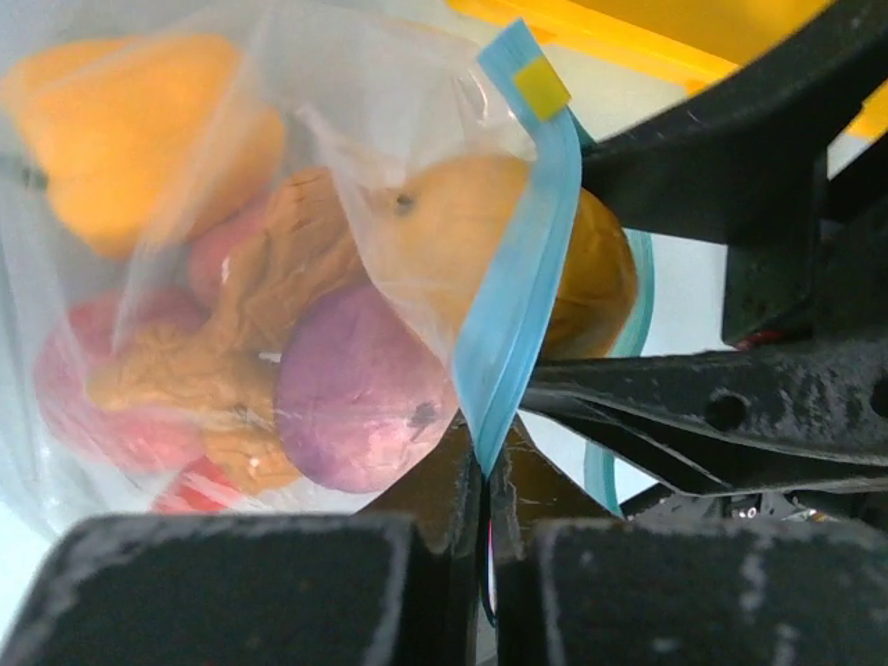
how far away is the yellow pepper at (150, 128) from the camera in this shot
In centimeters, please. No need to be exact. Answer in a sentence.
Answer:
Seen from the camera, the yellow pepper at (150, 128) lies at a depth of 23 centimeters.
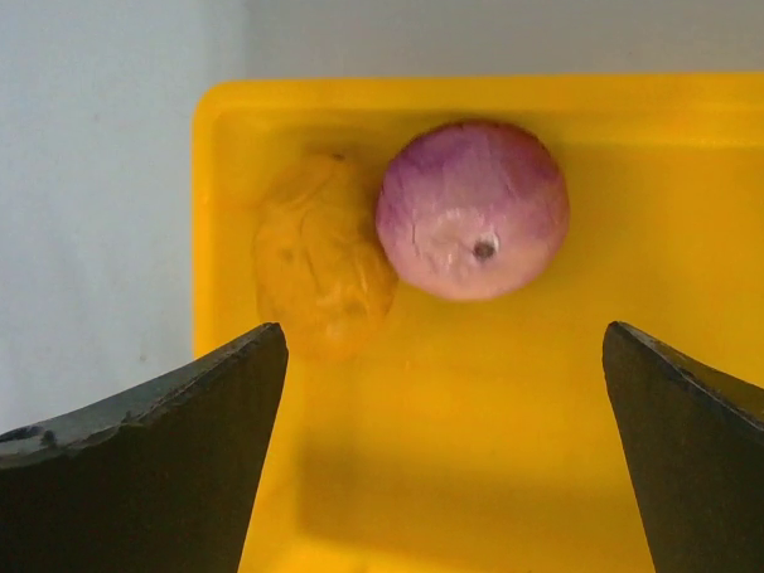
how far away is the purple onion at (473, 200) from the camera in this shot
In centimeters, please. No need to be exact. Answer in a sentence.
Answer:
Seen from the camera, the purple onion at (473, 200) lies at a depth of 19 centimeters.
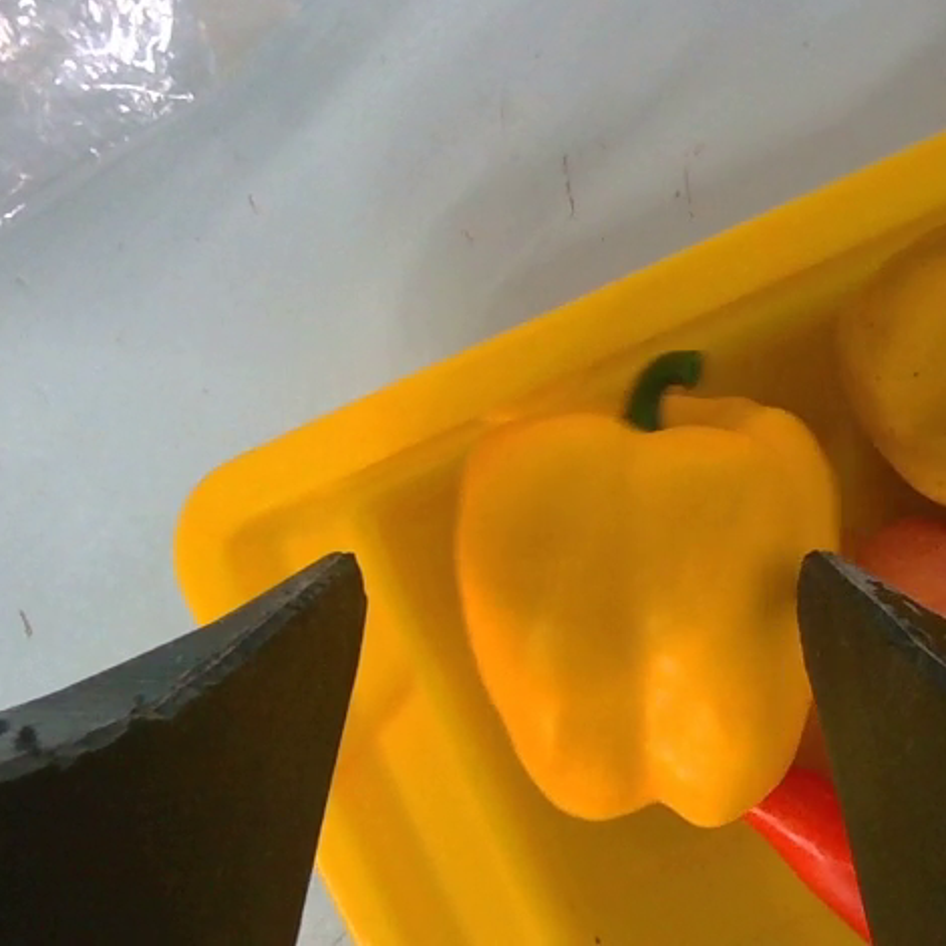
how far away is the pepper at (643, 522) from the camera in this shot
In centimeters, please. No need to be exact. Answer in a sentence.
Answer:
Seen from the camera, the pepper at (643, 522) lies at a depth of 14 centimeters.
